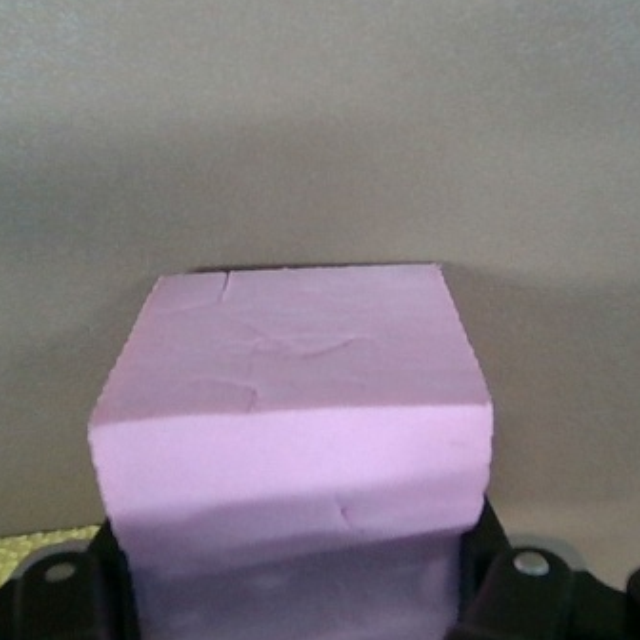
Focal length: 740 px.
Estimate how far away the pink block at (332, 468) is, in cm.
12.1
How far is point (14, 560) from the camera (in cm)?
18.7
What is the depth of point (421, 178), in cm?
16.8
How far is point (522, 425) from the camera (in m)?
0.18
